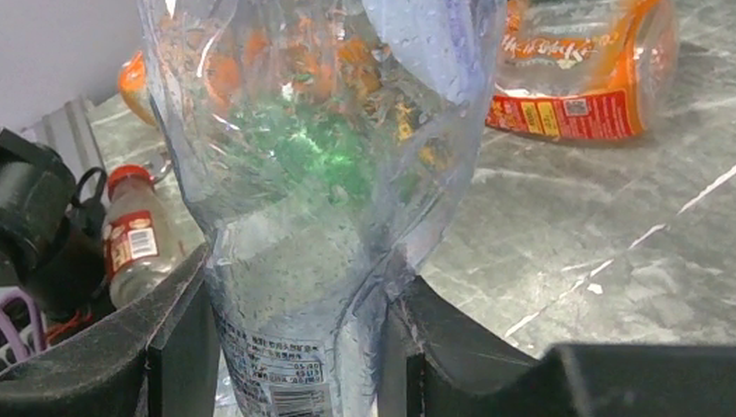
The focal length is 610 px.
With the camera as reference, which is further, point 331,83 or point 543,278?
point 543,278

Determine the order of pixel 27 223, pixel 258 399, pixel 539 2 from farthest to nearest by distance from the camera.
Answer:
pixel 539 2
pixel 27 223
pixel 258 399

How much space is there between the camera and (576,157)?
0.45 m

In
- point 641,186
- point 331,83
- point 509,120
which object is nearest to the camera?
point 331,83

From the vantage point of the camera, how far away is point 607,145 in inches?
17.51

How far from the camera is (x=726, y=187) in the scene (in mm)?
399

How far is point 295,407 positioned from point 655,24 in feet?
1.30

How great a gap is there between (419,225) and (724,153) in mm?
384

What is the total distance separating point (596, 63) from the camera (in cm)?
42.5

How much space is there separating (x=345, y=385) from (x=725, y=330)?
299mm

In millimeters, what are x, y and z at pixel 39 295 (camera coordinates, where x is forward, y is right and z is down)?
(440, -245, 65)

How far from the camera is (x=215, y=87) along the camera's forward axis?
8.9cm

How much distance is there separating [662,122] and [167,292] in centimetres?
42.4

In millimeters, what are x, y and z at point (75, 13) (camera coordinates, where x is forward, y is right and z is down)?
(631, -319, -212)

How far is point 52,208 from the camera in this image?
0.41 metres

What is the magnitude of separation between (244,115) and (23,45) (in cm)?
66.1

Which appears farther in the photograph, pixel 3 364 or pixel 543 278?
pixel 3 364

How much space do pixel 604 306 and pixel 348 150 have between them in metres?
0.32

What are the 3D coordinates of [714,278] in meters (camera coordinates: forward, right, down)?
(0.365, 0.199, 0.040)

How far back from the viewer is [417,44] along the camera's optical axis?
0.294 ft

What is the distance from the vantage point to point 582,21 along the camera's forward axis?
1.505 ft

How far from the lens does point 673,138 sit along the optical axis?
434 mm

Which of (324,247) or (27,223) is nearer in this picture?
(324,247)
